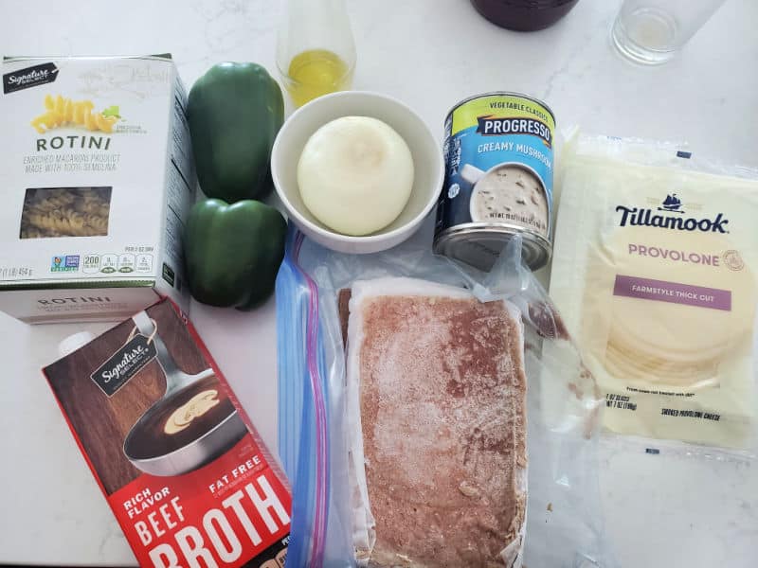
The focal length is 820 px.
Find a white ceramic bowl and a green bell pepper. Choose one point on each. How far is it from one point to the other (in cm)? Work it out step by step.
White ceramic bowl: pixel (358, 108), depth ≈ 62.2 cm
Green bell pepper: pixel (234, 130), depth ≈ 62.6 cm
Difference across the image ≈ 9.6 cm
Depth difference = 62.6 - 62.2 = 0.4 cm
Distance = √(difference across the image² + depth difference²) = √(9.6² + 0.4²) = 9.6 cm
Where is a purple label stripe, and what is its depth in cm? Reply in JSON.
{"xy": [673, 292], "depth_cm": 61.0}
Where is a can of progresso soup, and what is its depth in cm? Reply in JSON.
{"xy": [496, 179], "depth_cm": 57.8}
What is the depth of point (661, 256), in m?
0.617
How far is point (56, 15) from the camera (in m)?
0.722
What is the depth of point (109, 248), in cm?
55.9
